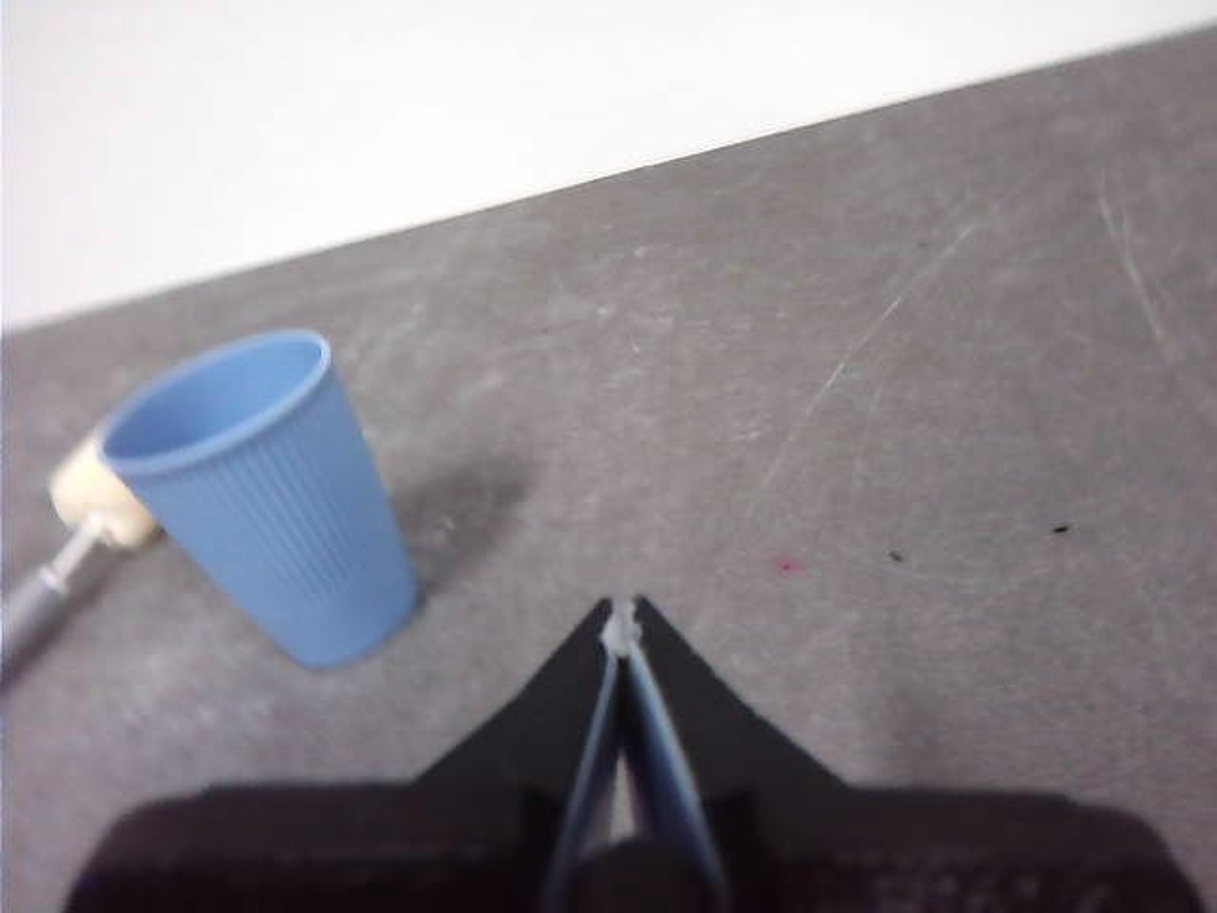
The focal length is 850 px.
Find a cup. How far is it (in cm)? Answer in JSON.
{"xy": [267, 495], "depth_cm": 26.5}
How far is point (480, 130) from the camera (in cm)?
71.8
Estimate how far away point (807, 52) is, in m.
0.665
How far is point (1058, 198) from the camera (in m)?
0.466
